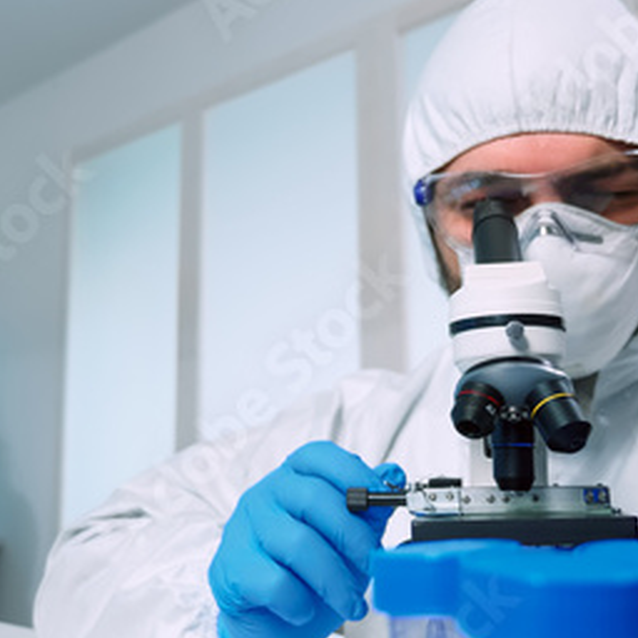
Q: So which is further, the white face mask or the blue latex glove? Reply in plain English.
A: That would be the white face mask.
